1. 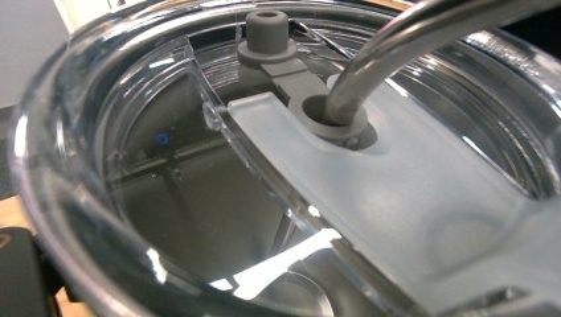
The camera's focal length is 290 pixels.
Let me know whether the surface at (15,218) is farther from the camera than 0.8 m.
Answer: No
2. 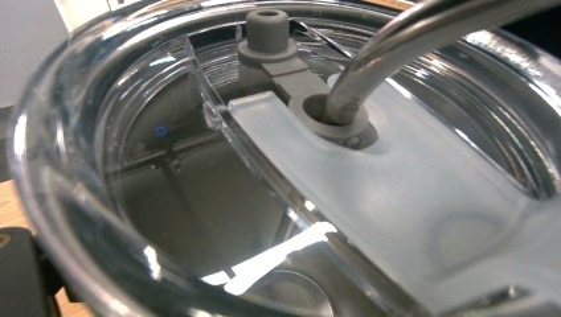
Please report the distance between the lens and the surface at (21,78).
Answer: 1.3 m
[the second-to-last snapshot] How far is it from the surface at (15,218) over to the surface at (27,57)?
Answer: 1.4 m
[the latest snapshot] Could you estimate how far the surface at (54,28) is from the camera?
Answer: 1.3 m
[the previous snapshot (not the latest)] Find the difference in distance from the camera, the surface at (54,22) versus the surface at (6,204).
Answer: 0.9 m
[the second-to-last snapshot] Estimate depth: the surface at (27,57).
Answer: 1.3 m
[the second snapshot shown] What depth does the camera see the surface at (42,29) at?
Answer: 1.3 m
